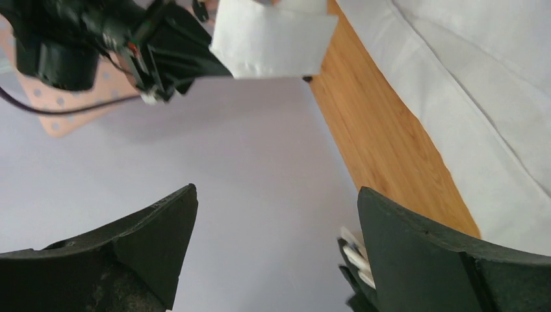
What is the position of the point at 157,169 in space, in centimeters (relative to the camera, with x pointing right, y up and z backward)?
(-34.0, -3.1, -77.3)

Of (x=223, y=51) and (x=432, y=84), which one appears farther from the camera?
(x=432, y=84)

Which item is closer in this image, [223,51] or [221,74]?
[223,51]

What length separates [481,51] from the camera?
25.8 centimetres

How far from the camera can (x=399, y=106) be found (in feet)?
1.371

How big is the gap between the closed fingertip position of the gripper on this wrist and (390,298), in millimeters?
71

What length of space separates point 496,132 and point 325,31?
0.631 feet

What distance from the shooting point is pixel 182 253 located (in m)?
0.125

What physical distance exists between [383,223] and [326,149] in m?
0.675

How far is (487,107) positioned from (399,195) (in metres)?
0.266

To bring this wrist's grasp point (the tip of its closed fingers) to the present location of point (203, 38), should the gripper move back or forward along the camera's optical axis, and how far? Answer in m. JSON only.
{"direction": "forward", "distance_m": 0.110}

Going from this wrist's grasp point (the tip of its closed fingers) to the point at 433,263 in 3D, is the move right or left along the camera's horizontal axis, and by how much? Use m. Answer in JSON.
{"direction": "right", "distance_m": 0.044}

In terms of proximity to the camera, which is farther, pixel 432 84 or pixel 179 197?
pixel 432 84

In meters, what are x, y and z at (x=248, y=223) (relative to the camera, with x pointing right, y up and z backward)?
(-0.084, -0.168, -0.733)

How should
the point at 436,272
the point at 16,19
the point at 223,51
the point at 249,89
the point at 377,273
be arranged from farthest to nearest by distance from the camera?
the point at 249,89, the point at 16,19, the point at 223,51, the point at 377,273, the point at 436,272

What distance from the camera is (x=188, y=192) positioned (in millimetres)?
134

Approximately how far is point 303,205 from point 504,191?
0.510 metres

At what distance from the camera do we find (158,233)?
0.099 meters

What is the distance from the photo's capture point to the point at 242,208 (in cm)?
74.4

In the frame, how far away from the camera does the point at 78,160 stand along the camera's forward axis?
2.554ft

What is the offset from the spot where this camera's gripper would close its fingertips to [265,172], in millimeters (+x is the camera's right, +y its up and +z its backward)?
(-40, -20, -618)

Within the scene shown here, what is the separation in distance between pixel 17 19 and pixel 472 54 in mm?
435

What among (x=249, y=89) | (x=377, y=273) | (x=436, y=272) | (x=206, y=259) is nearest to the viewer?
(x=436, y=272)

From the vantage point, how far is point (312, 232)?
725 mm

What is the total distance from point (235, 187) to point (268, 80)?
1.094 feet

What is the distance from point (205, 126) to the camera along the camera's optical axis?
804 mm

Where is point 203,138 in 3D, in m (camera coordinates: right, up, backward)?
(-0.220, 0.057, -0.795)
